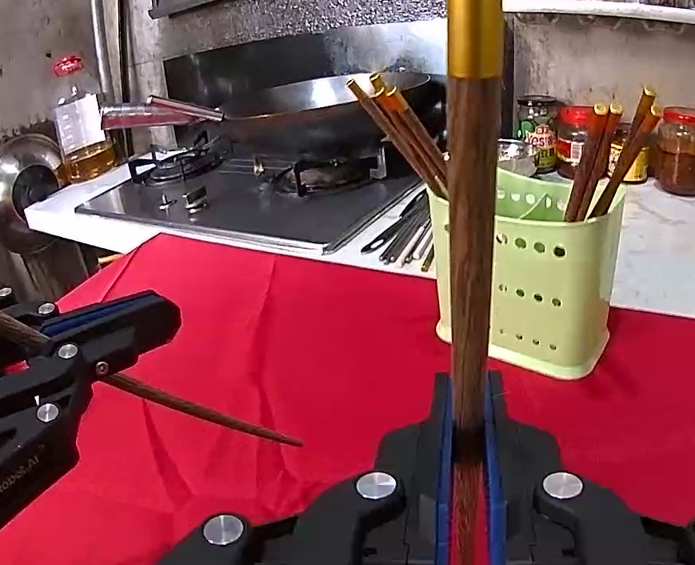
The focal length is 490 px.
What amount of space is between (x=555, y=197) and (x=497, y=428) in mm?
327

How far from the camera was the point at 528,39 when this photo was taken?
716 mm

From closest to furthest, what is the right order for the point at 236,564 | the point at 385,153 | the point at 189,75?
the point at 236,564 < the point at 385,153 < the point at 189,75

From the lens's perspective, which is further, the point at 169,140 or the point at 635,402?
the point at 169,140

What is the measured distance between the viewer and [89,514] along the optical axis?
303 mm

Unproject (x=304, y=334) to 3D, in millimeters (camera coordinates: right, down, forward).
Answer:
(-41, 48, 460)

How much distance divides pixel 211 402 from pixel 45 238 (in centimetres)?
111.1

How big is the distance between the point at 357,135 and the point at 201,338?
37.8 cm

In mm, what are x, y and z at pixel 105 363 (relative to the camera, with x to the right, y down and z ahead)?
(-84, 27, 153)

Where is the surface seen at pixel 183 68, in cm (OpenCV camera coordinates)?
(-46.3, -54.9, 117.9)

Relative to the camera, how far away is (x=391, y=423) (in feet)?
1.139

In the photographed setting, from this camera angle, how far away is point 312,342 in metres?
0.448

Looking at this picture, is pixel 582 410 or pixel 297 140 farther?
pixel 297 140

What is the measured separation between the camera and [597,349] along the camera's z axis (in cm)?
35.9

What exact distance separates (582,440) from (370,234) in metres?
0.406

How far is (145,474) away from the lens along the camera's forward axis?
13.15 inches

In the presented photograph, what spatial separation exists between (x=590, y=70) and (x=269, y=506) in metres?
0.768

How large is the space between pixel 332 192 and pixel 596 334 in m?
0.502

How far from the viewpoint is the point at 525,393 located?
0.346 meters

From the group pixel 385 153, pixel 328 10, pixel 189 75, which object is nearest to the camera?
pixel 385 153

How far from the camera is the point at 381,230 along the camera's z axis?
2.125 ft

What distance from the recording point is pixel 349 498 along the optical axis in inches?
2.99
